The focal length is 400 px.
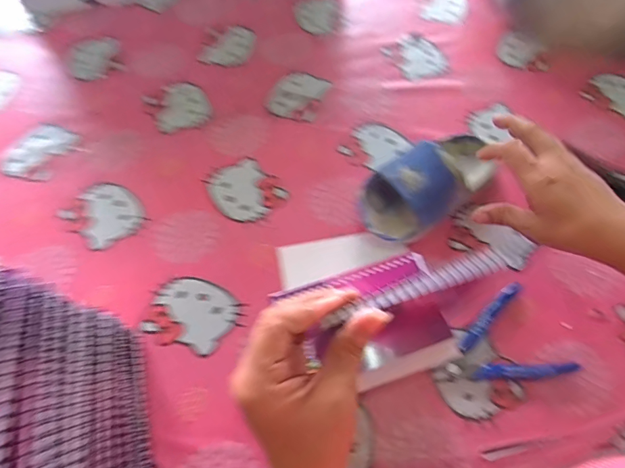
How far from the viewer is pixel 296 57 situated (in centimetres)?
55.8

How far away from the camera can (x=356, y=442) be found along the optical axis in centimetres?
33.9

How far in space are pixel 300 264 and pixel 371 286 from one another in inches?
3.85

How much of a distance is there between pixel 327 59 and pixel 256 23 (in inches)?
4.92

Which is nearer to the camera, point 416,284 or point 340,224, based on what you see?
point 416,284

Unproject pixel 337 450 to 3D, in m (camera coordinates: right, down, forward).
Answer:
(0.013, 0.116, 0.216)

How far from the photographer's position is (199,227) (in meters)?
0.44

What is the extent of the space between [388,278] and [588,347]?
203 millimetres

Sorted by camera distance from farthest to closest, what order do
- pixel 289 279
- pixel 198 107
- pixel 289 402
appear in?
pixel 198 107
pixel 289 279
pixel 289 402

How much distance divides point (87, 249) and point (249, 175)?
0.19 meters

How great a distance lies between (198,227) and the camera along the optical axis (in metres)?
0.44

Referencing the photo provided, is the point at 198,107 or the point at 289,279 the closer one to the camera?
the point at 289,279

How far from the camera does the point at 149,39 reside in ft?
1.86

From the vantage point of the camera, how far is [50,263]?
0.42 meters

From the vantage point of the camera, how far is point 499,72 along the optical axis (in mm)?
538

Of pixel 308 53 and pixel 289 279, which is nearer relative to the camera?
pixel 289 279

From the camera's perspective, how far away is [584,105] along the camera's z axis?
19.93 inches

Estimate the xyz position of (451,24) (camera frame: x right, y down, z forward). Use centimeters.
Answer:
(19.7, -29.6, 57.2)

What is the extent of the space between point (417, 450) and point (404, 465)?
1.6 centimetres

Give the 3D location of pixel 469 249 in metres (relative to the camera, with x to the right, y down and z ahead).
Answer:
(0.163, 0.016, 0.420)

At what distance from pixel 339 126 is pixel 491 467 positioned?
381 mm

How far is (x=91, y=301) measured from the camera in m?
0.39

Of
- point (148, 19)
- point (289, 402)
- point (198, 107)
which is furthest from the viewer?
point (148, 19)
